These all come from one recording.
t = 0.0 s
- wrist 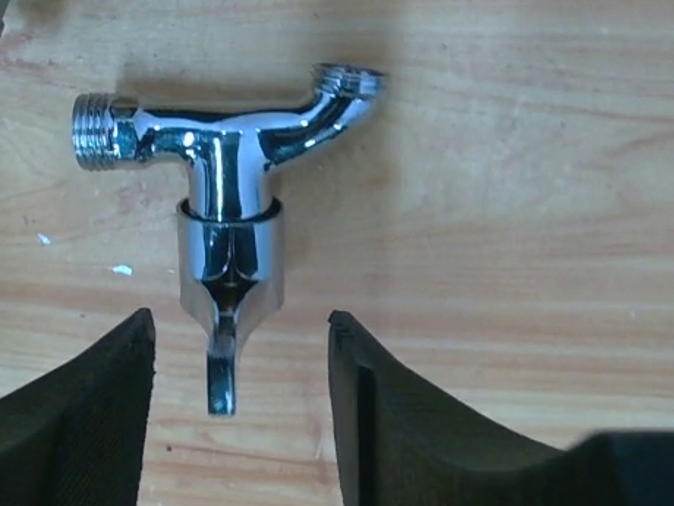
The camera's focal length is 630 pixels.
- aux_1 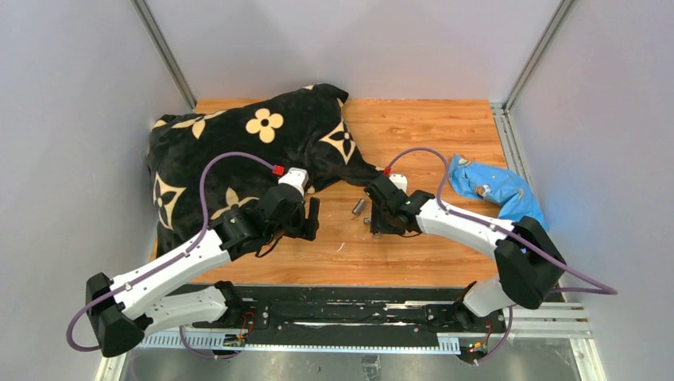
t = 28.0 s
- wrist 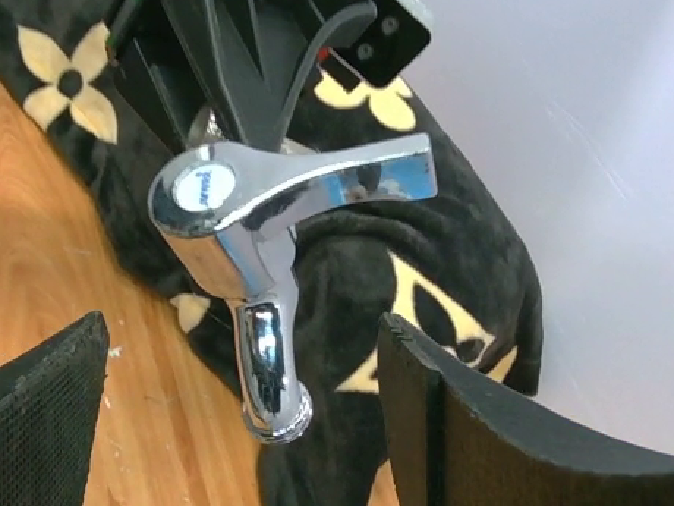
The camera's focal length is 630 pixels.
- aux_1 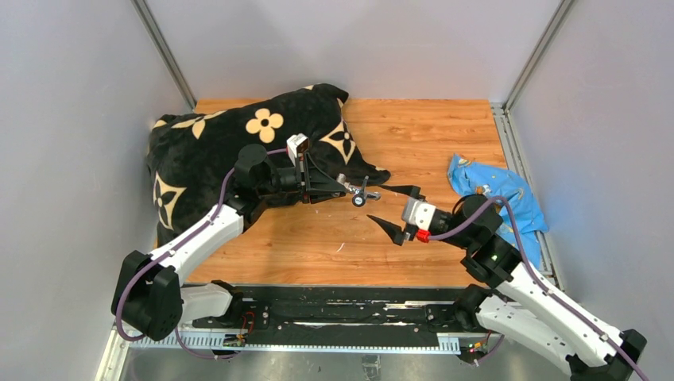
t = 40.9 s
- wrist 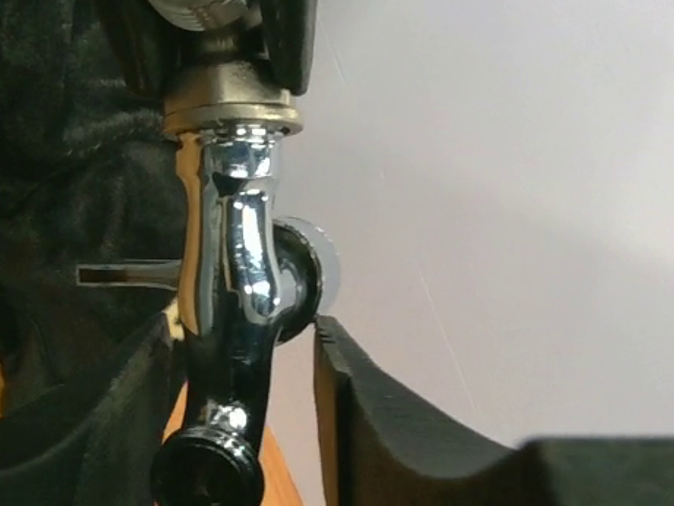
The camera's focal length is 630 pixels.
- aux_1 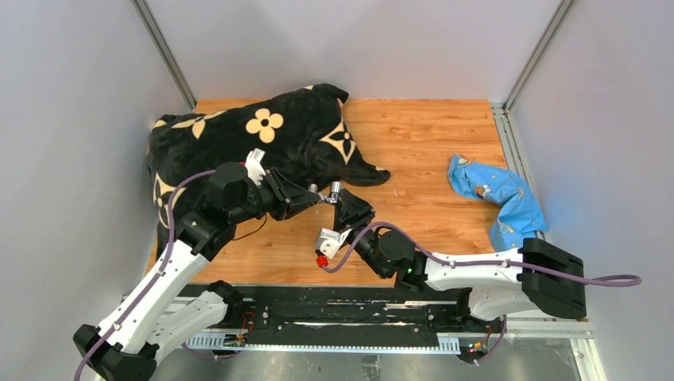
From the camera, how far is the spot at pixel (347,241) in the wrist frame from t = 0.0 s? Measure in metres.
Roughly 0.184 m

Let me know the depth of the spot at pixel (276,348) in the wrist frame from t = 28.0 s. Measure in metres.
Roughly 0.165 m

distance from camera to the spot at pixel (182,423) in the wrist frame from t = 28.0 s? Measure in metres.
Roughly 0.468 m

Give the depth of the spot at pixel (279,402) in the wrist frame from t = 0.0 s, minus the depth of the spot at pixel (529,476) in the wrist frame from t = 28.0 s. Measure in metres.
0.143 m

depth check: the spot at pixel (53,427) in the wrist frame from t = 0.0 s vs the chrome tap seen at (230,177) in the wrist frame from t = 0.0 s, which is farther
The chrome tap seen at (230,177) in the wrist frame from t = 0.0 s

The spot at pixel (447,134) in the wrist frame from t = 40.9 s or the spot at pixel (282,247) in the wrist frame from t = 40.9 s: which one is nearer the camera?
The spot at pixel (282,247) in the wrist frame from t = 40.9 s

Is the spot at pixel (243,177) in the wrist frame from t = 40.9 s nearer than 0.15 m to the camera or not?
Yes

